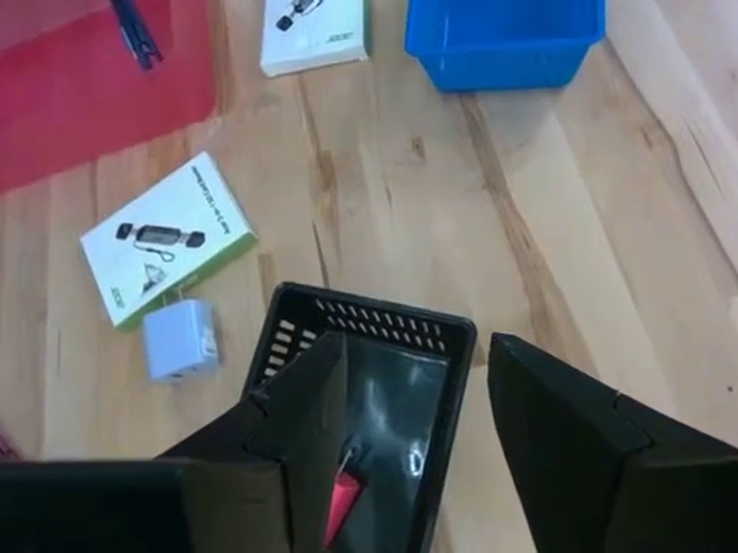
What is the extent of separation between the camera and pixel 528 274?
0.979 ft

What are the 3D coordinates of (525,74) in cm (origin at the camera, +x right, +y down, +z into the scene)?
(9.9, -12.8, 31.2)

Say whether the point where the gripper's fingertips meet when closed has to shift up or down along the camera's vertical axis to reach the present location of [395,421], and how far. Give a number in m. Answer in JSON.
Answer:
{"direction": "down", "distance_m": 0.067}

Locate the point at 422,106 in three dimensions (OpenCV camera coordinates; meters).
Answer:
(0.038, -0.120, 0.352)

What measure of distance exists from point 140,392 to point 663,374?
323mm

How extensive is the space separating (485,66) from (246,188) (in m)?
0.185

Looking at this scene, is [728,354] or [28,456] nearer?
[728,354]

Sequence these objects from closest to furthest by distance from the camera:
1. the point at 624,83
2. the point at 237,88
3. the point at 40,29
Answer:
the point at 624,83
the point at 237,88
the point at 40,29

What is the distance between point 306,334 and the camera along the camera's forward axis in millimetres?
301

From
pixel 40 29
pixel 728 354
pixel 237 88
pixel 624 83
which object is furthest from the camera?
pixel 40 29

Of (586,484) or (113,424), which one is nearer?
(586,484)

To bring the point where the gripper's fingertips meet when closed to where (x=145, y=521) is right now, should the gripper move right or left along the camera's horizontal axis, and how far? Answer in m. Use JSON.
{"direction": "left", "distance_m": 0.028}

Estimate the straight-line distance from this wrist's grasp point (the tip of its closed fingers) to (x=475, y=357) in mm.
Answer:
192

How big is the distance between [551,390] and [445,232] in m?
0.249

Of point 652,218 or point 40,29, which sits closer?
point 652,218

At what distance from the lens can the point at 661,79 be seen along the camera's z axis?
312mm

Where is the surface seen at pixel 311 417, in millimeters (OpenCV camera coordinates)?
(-8, 20, 72)

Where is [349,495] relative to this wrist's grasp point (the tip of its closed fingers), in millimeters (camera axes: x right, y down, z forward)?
(-23, 99, 158)

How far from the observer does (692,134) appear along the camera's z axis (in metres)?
0.296

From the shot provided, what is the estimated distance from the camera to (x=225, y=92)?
404 mm

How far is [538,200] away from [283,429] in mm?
279

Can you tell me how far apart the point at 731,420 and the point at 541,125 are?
201 millimetres

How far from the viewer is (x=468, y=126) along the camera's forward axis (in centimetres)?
33.8

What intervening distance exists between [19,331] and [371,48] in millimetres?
345

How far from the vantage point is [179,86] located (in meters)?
0.362

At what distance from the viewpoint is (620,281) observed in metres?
0.284

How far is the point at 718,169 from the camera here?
28.7cm
